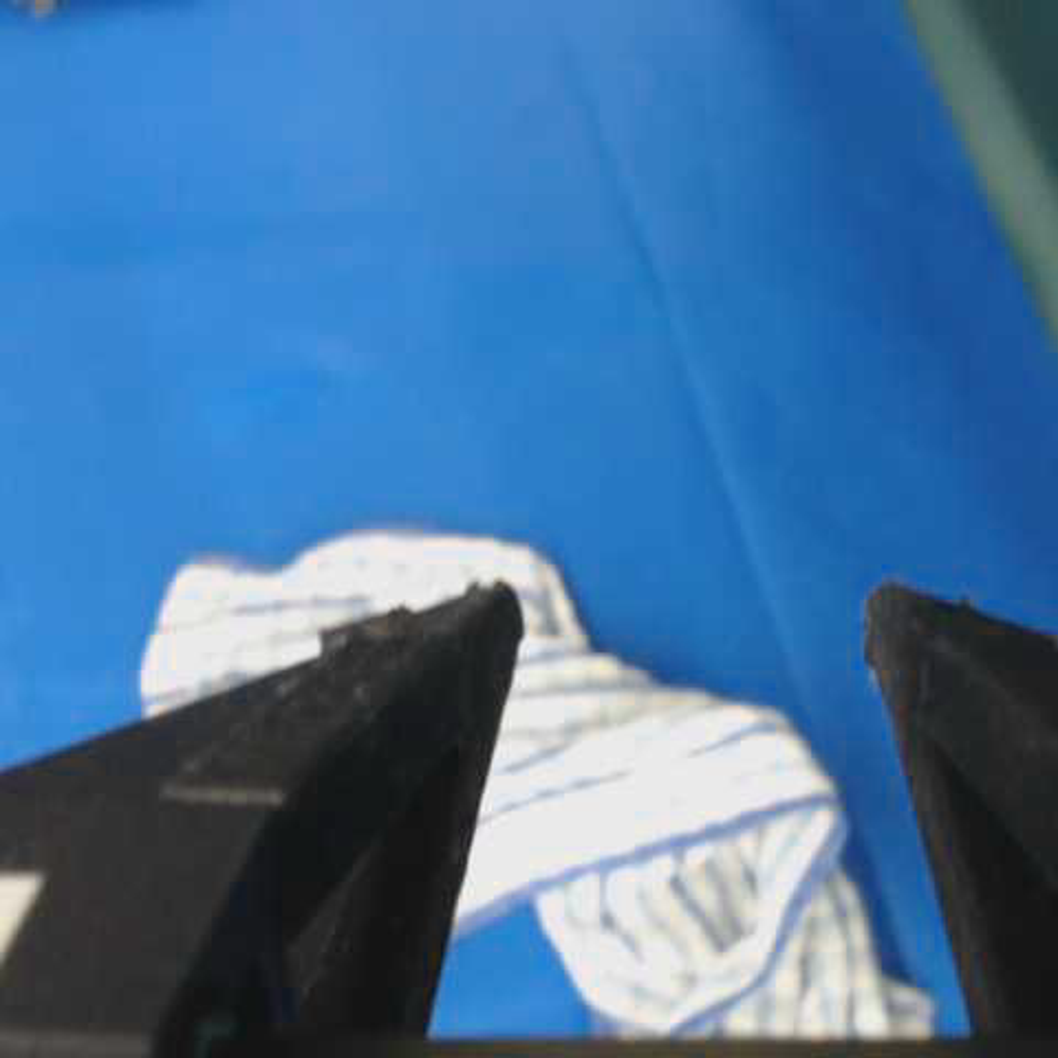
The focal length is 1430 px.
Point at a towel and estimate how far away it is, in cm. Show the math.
Position in the image: (642, 818)
Edges: (463, 933), (644, 672)
Size in pixels = √((644 - 463)² + (933 - 672)²) = 318 px
Physical size ≈ 10.4 cm
Distance = focal length × physical size / size in pixels = 1430 × 10.4 / 318 = 46.8 cm
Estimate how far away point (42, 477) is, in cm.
50.9
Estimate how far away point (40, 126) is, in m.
0.567
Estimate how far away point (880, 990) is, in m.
0.474
